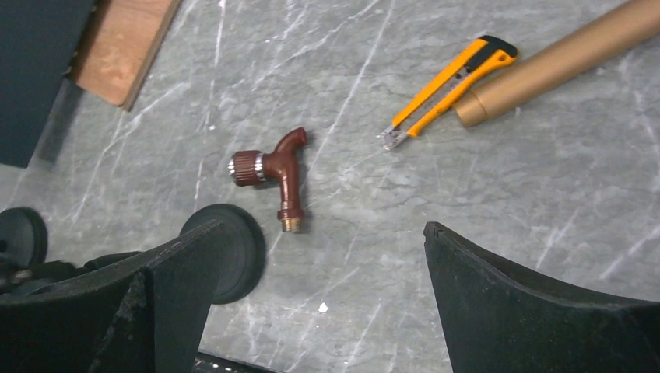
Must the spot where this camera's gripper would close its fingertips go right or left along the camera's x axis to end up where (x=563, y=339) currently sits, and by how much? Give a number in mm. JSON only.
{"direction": "right", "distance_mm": 45}

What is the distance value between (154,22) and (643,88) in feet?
1.749

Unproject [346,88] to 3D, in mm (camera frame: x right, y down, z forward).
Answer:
(11, -103, 358)

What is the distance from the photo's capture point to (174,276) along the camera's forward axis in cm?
10.4

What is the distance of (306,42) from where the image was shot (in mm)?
379

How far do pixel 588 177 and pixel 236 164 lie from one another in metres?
0.320

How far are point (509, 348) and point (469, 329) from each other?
2.3cm

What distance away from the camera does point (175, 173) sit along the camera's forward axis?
41.3 centimetres

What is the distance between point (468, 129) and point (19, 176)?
2.057ft

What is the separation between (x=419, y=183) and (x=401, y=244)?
6.2 centimetres

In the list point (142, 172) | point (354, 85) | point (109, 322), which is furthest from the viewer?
point (142, 172)

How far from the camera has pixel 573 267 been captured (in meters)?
0.280

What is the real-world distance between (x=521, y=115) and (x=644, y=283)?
165 mm

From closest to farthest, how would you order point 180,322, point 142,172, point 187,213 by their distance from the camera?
point 180,322
point 187,213
point 142,172

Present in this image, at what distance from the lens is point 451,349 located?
11.5 cm

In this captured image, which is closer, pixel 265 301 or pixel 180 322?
pixel 180 322

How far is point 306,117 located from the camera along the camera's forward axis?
0.369 m

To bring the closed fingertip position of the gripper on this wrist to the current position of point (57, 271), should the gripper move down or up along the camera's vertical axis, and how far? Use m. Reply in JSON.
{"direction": "down", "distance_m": 0.036}

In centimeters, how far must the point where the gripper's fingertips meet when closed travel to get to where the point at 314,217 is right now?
20.5

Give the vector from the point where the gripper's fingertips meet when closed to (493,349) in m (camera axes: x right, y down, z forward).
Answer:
(0.045, 0.022, -0.066)

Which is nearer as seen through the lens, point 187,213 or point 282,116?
point 282,116

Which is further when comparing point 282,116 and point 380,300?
point 282,116

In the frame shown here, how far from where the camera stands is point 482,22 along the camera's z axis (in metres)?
0.324

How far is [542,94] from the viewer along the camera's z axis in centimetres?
30.1

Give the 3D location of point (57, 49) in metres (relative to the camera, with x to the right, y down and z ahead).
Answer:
(-0.362, -0.177, 0.435)

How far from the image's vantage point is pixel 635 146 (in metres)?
0.276

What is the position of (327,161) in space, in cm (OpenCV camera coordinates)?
(-0.9, -2.5, 35.6)
